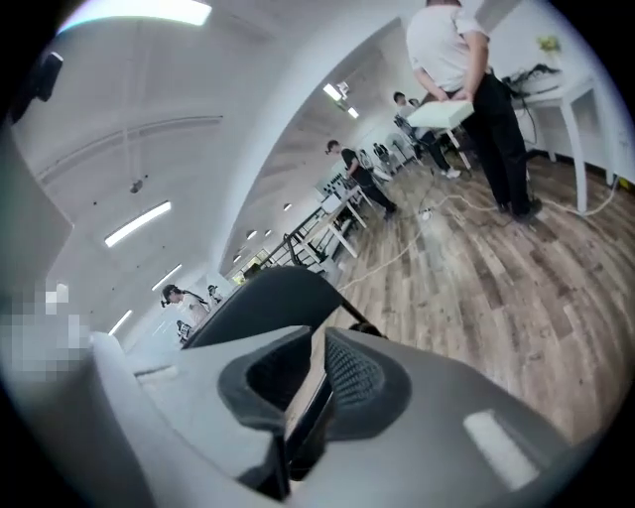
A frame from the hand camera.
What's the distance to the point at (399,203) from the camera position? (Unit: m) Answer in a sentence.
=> The distance between the camera and the point at (399,203) comes out to 2.8m.
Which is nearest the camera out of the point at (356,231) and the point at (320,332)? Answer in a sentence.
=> Weighing the point at (356,231) against the point at (320,332) for camera distance, the nearer is the point at (320,332).
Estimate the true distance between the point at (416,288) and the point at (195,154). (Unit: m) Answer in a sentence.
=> The Euclidean distance from the point at (416,288) to the point at (195,154) measures 4.2m.
